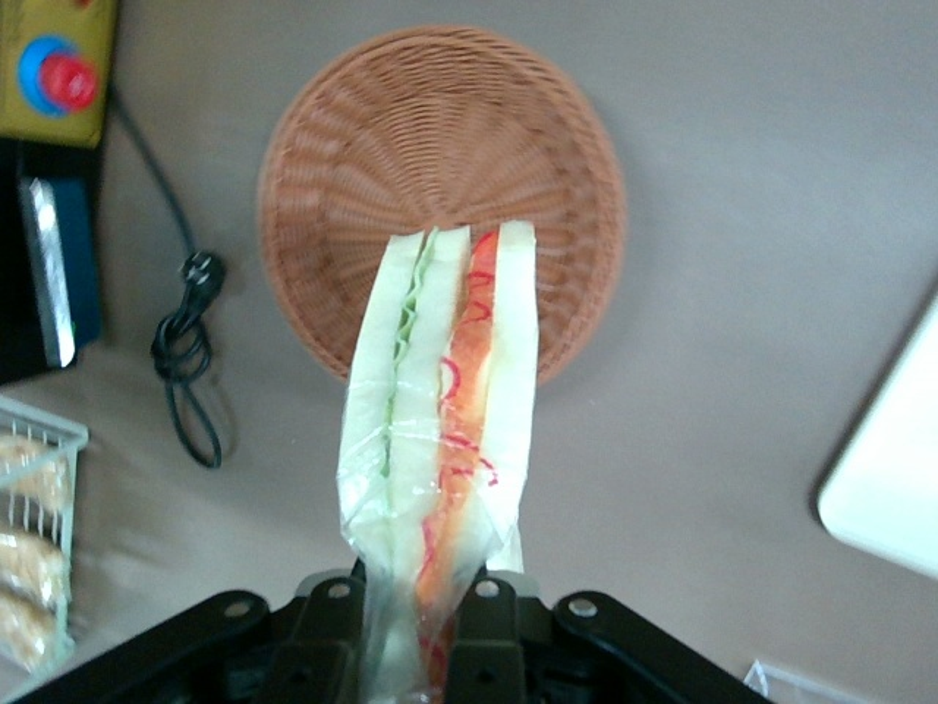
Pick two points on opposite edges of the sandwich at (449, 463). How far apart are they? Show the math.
Physical size ≈ 4.8 cm
Edge pixels: (339, 453), (527, 470)
Apparent size = √((527 - 339)² + (470 - 453)²) = 189 px
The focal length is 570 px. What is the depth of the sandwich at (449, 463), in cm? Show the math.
Distance = focal length × physical size / apparent size = 570 × 4.8 / 189 = 14.5 cm
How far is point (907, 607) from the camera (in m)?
0.499
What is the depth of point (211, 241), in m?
0.540
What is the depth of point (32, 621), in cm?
65.4
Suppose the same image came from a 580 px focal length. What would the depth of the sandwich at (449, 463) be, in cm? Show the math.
Distance = focal length × physical size / apparent size = 580 × 4.8 / 189 = 14.7 cm
